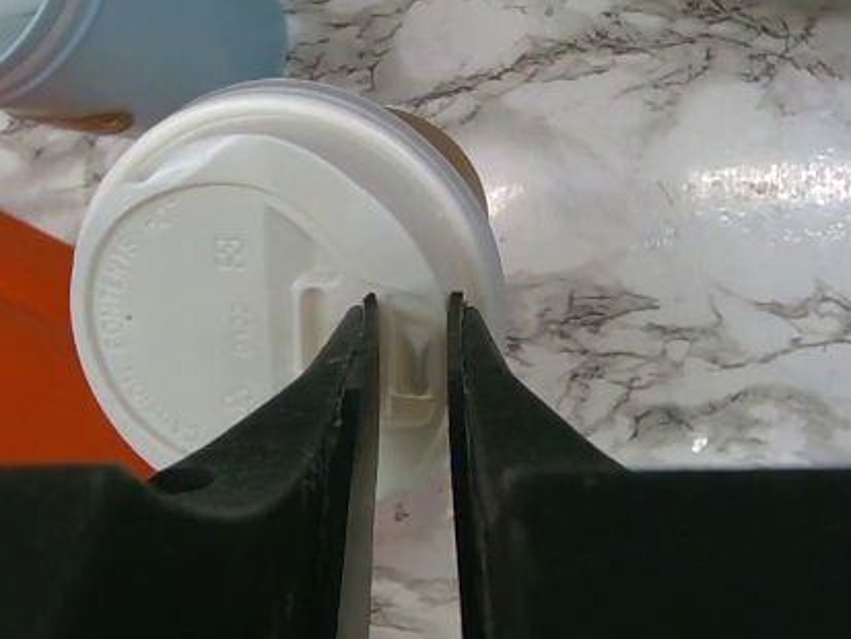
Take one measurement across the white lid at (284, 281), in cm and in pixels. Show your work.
Physical span ~ 8.3 cm
Edges: (78, 255), (503, 309)
Span in the image = sqrt((503 - 78)**2 + (309 - 255)**2) = 428 px
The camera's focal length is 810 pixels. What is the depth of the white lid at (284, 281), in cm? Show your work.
Distance from the camera = focal length * physical span / span in the image = 810 * 8.3 / 428 = 15.7 cm
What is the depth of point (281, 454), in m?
0.081
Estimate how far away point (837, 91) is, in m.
0.341
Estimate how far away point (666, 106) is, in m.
0.359
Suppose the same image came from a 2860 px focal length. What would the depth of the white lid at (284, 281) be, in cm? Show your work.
Distance from the camera = focal length * physical span / span in the image = 2860 * 8.3 / 428 = 55.5 cm
